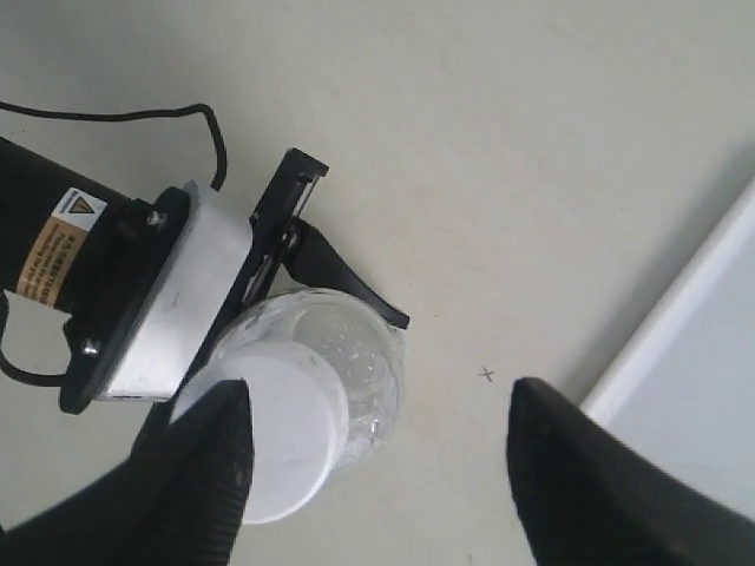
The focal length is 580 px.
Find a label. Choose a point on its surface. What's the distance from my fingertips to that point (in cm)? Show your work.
Where the fingertips would meet: pixel (382, 427), depth ≈ 12.0 cm
Label: pixel (66, 229), depth ≈ 21.8 cm
Ahead = object depth − fingertip depth = 21.8 − 12.0 = 9.8 cm
Right of the fingertips ≈ -11.6 cm
Down from the fingertips ≈ -4.7 cm
Straight-line distance = √(ahead² + right² + down²) = √(9.8² + (-11.6)² + (-4.7)²) = 15.9 cm
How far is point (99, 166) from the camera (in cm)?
40.5
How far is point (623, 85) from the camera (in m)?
0.347
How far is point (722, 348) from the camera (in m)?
0.322
